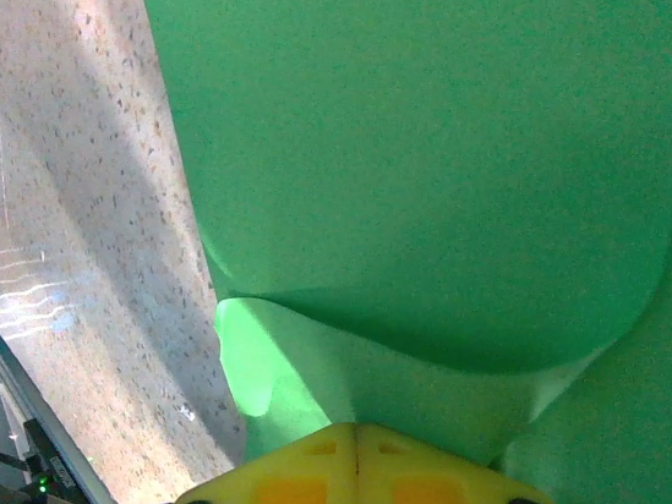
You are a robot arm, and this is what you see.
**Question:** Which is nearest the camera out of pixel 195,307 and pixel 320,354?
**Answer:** Pixel 320,354

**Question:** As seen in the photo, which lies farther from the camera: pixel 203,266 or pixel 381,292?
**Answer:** Pixel 203,266

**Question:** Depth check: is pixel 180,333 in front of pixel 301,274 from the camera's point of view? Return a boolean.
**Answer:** False

